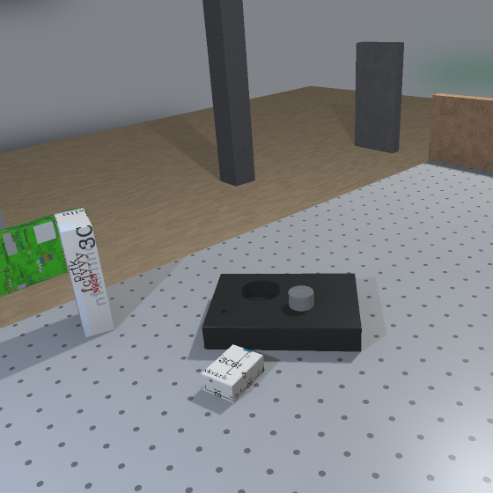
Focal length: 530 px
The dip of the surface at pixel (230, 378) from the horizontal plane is 1 deg.
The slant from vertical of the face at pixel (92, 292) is 0 deg.
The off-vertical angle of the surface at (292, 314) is 89 deg.
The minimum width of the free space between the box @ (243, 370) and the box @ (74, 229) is 154mm.
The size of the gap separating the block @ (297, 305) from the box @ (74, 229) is 112mm.
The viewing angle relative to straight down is 65 deg.
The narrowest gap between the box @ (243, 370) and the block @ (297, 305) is 18mm.
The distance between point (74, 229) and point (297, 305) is 244mm.
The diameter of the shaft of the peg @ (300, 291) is 27mm.
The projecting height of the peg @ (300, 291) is 16mm.
